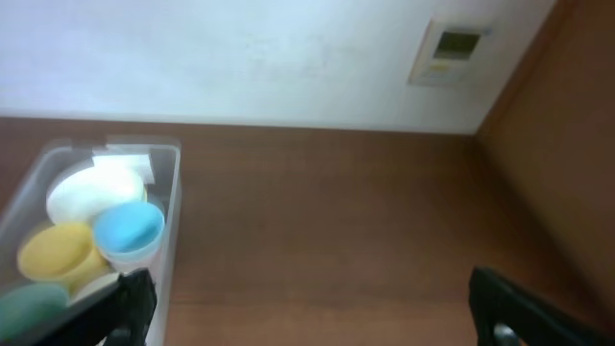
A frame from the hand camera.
<question>Quick one: fingertip distance to the yellow bowl near (61,259)?</question>
<answer>The gap is 40.0 cm.</answer>
